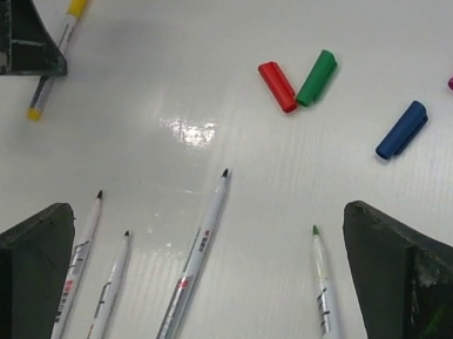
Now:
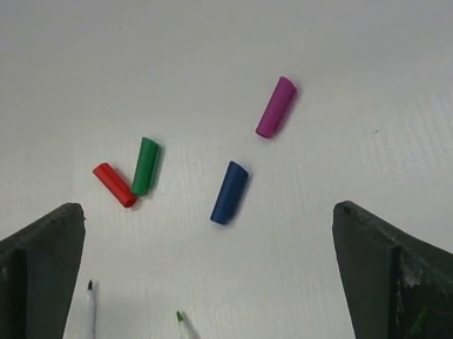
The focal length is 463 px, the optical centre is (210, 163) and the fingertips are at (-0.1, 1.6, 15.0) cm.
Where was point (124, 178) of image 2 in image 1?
[292, 83]
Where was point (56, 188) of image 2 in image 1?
[215, 74]
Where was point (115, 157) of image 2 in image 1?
[287, 61]
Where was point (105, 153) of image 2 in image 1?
[276, 54]
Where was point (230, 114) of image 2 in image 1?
[423, 58]
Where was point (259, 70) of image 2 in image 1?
out of view
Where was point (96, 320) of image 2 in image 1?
[222, 208]
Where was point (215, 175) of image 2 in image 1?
[392, 109]
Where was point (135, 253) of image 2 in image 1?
[283, 158]
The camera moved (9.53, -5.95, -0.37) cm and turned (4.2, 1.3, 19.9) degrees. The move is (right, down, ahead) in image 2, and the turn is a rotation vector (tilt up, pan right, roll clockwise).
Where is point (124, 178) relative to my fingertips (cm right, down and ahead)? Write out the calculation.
Match in image 1: (292, 83)
Lens distortion: small
With the camera's turn undone = (292, 83) rotated by (-4.2, -1.3, -19.9) degrees = (255, 96)
Disparity in x = 255 - 124 = 131 px
Pixels from centre = 255 - 210 = 45 px
Depth = (focal length · move right - pixels from centre · move ahead) / disparity = (463 · 9.53 - 45 · (-0.37)) / 131 = (4412.39 - (-16.65)) / 131 = 4429.04 / 131 = 33.8 cm
Right of the camera = (x - centre x) · depth / focal length = (124 - 210) · 33.8 / 463 = -6.3 cm
Down from the camera = (y - centre y) · depth / focal length = (178 - 163) · 33.8 / 463 = 1.1 cm
From the fingertips = (right, down, depth) - fingertips = (-6.3, 1.1, 33.8) - (-0.1, 1.6, 15.0) = (-6.2, -0.5, 18.8) cm
Between the fingers? no
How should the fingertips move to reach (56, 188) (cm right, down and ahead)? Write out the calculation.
Match in image 1: (215, 74)
Lens distortion: small
With the camera's turn undone = (215, 74) rotated by (-4.2, -1.3, -19.9) degrees = (180, 113)
Disparity in x = 180 - 56 = 124 px
Pixels from centre = 180 - 210 = -30 px
Depth = (focal length · move right - pixels from centre · move ahead) / disparity = (463 · 9.53 - (-30) · (-0.37)) / 124 = (4412.39 - 11.1) / 124 = 4401.29 / 124 = 35.5 cm
Right of the camera = (x - centre x) · depth / focal length = (56 - 210) · 35.5 / 463 = -11.8 cm
Down from the camera = (y - centre y) · depth / focal length = (188 - 163) · 35.5 / 463 = 1.9 cm
From the fingertips = (right, down, depth) - fingertips = (-11.8, 1.9, 35.5) - (-0.1, 1.6, 15.0) = (-11.7, 0.3, 20.5) cm
Between the fingers? no
